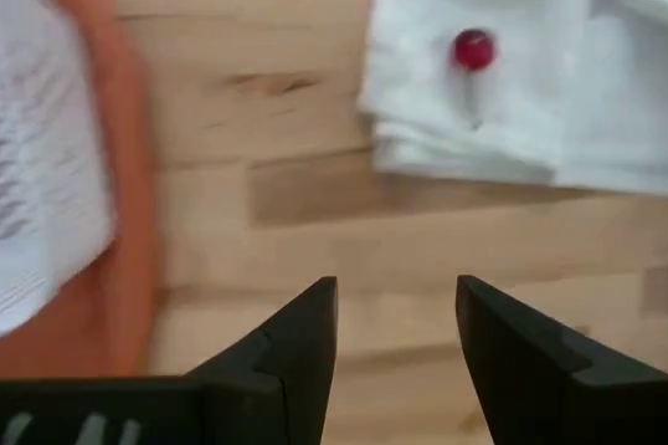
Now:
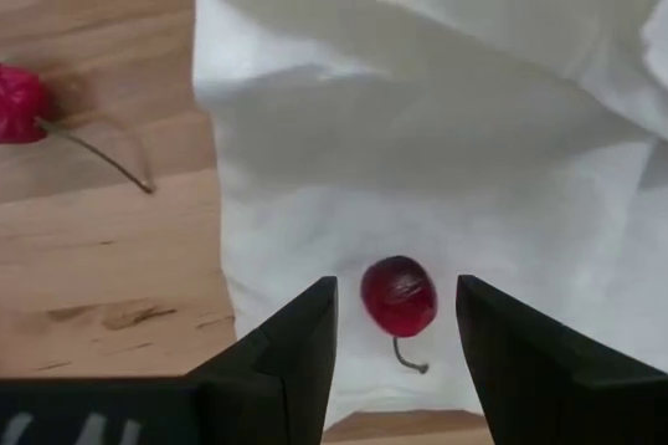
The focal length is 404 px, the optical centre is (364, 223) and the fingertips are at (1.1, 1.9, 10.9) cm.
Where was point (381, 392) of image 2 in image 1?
[448, 143]
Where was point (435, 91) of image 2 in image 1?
out of view
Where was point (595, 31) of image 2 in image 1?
out of view
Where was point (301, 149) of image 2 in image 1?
out of view
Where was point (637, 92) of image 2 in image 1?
out of view
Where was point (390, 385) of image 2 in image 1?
[455, 138]
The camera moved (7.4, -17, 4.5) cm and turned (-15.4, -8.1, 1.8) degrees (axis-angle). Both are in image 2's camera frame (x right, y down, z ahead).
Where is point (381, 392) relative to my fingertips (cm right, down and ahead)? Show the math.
Match in image 1: (448, 143)
Lens distortion: small
Corrected for the turn = (448, 143) rotated by (15.4, 8.1, -1.8) degrees = (517, 10)
Disparity in y = 10 - 392 = -382 px
Pixels from centre = 10 - 223 = -213 px
Depth = (focal length · move down - pixels from centre · move ahead) / disparity = (404 · (-17) - (-213) · 4.5) / (-382) = (-6868 - (-958.5)) / (-382) = -5909.5 / (-382) = 15.5 cm
Right of the camera = (x - centre x) · depth / focal length = (381 - 364) · 15.5 / 404 = 0.7 cm
Down from the camera = (y - centre y) · depth / focal length = (392 - 223) · 15.5 / 404 = 6.5 cm
Offset = (right, down, depth) - fingertips = (0.7, 6.5, 15.5) - (1.1, 1.9, 10.9) = (-0.4, 4.6, 4.6) cm
Between the fingers? no
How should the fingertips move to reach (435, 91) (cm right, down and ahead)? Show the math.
Match in image 1: out of view, so can't triangulate
Depth ≈ 10.6 cm
Right of the camera = (x - centre x) · depth / focal length = (435 - 364) · 10.6 / 404 = 1.9 cm
Down from the camera = (y - centre y) · depth / focal length = (91 - 223) · 10.6 / 404 = -3.5 cm
Offset = (right, down, depth) - fingertips = (1.9, -3.5, 10.6) - (1.1, 1.9, 10.9) = (0.8, -5.4, -0.3) cm
Between the fingers? no
